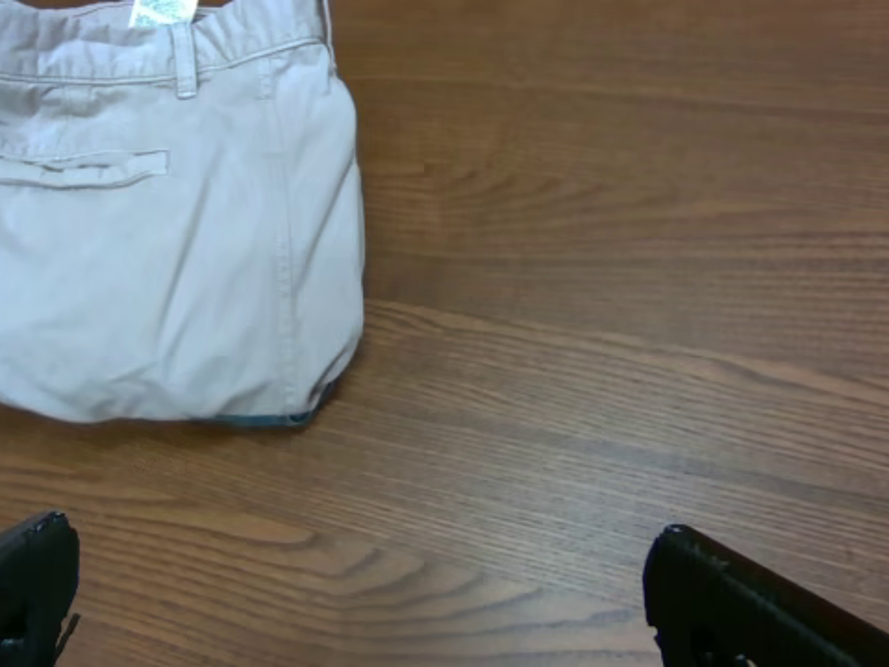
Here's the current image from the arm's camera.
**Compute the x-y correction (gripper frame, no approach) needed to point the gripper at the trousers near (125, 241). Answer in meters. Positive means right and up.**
-0.131, -0.025

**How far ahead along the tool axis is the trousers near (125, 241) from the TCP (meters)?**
0.243

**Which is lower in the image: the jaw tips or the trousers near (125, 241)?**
the jaw tips

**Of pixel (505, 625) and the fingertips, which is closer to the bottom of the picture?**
pixel (505, 625)

